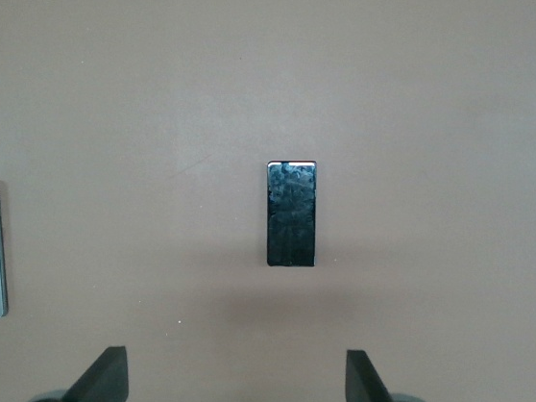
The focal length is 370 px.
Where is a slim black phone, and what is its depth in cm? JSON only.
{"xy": [292, 213], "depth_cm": 55.1}
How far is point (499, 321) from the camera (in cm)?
57.8
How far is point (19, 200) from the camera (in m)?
0.56
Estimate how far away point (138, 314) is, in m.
0.58
